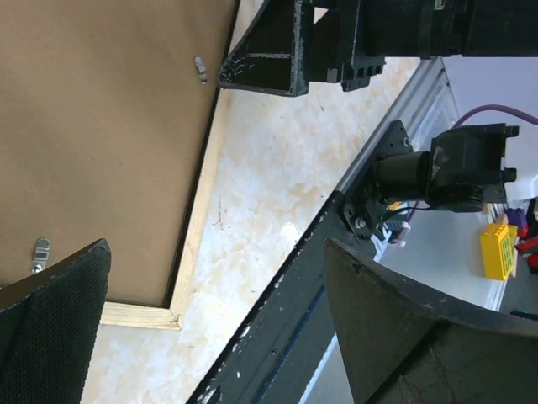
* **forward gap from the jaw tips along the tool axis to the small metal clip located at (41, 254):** 4.4 centimetres
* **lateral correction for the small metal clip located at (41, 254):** left
